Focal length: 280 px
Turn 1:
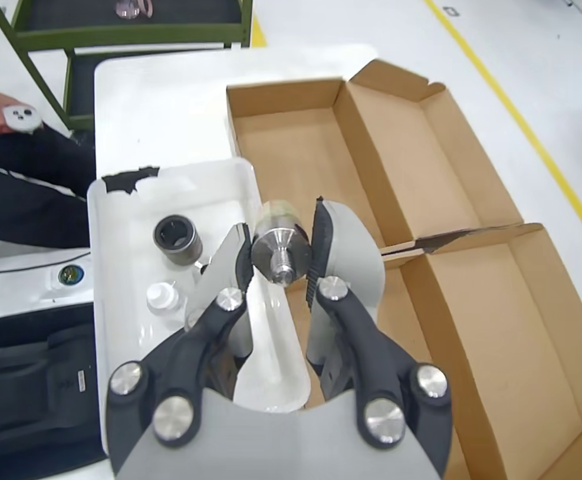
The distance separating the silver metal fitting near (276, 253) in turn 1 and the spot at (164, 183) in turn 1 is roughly 12.2 in.
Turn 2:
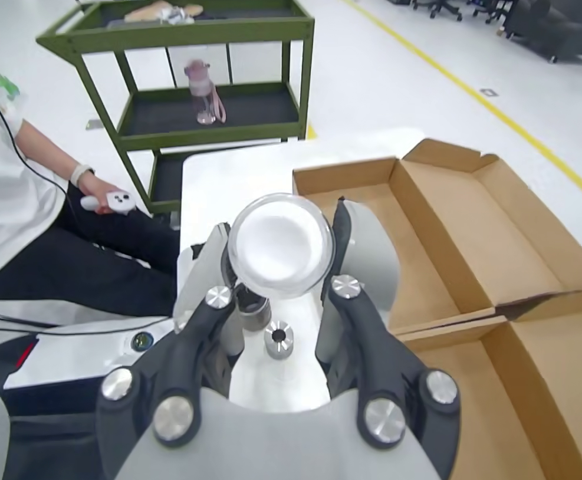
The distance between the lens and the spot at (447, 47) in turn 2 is 106.5 in.
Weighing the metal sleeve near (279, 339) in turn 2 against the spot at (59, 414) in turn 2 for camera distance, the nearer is the metal sleeve near (279, 339) in turn 2.
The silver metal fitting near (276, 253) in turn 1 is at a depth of 4.4 in.
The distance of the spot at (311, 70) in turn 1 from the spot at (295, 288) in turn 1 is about 18.1 in.
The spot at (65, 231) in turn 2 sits 26.2 in from the camera.
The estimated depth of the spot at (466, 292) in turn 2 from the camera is 16.1 in.
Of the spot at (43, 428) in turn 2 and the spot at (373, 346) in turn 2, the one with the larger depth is the spot at (43, 428) in turn 2.
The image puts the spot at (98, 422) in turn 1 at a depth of 23.9 in.
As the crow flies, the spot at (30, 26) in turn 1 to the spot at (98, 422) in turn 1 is 42.6 in.
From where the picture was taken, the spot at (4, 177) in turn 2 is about 21.2 in away.
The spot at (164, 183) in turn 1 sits 14.4 in from the camera.
